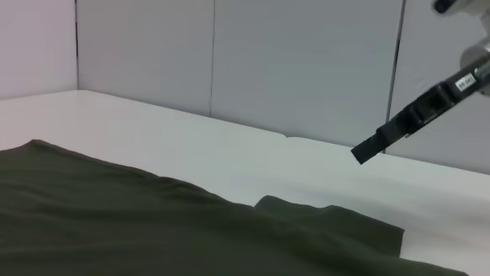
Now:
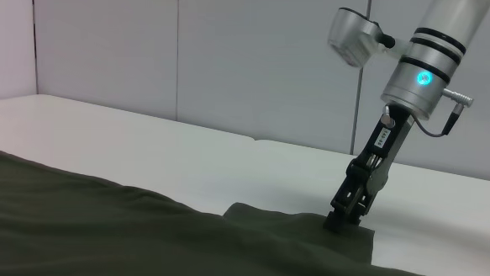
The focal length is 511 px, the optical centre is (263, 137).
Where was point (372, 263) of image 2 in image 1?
[401, 257]
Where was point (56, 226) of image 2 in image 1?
[97, 212]
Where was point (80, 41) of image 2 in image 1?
[119, 39]
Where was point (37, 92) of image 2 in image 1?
[78, 87]
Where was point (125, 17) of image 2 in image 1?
[163, 16]
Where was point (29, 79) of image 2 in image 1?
[71, 75]
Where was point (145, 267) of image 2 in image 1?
[180, 252]
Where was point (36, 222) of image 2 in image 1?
[78, 207]
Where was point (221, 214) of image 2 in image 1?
[252, 206]
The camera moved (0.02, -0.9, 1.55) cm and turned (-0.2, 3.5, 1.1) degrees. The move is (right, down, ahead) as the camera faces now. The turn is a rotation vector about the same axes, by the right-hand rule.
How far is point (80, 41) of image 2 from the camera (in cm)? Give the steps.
Match in image 1: (119, 39)
Lens distortion: small
With the camera's turn undone = (119, 39) rotated by (0.2, -3.5, -1.1) degrees = (83, 38)
Disparity in x = 83 - 80 = 3 px, too small to triangulate
Estimated depth ≈ 108.5 cm
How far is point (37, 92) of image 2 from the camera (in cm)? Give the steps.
Match in image 1: (78, 87)
Lens distortion: small
With the camera's turn undone = (78, 87) rotated by (0.2, -3.5, -1.1) degrees = (41, 88)
Disparity in x = 41 - 37 = 4 px, too small to triangulate
Estimated depth ≈ 116.5 cm
